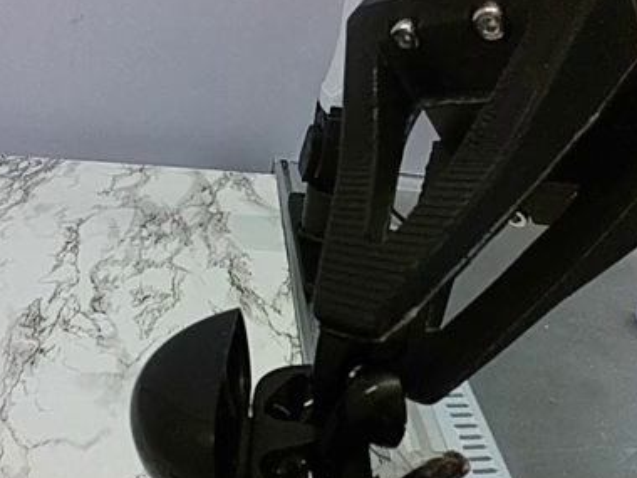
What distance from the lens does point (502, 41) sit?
3.91 inches

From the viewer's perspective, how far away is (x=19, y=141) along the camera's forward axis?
70.4 cm

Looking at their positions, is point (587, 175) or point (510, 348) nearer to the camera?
point (587, 175)

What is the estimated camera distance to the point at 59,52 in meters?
0.655

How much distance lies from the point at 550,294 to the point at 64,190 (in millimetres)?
597

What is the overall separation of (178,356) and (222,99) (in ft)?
2.182

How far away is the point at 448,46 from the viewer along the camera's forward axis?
0.356 ft

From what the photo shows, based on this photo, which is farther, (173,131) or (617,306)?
(173,131)

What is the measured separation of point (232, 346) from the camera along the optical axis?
0.303ft

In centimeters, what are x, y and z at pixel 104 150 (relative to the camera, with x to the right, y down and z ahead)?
(-29.1, -11.9, 72.7)

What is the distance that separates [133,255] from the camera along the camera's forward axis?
50.3 centimetres

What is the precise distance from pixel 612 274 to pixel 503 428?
338mm

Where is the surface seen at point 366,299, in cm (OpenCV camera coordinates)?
(0.8, 1.0, 9.0)

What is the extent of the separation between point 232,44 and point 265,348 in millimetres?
425

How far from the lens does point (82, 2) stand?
2.065 feet

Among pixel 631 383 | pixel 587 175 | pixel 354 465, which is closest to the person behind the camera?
pixel 354 465

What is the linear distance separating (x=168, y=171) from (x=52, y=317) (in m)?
0.306

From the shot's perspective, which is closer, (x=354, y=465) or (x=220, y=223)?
(x=354, y=465)

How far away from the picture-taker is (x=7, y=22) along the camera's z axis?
24.61 inches

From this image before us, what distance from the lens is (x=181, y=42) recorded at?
0.673 metres

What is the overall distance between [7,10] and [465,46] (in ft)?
2.354

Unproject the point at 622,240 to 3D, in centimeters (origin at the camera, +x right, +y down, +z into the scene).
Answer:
(6.3, 0.1, 10.6)

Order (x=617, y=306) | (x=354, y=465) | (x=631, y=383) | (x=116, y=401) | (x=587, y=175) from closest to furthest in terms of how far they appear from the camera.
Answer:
1. (x=354, y=465)
2. (x=587, y=175)
3. (x=116, y=401)
4. (x=631, y=383)
5. (x=617, y=306)
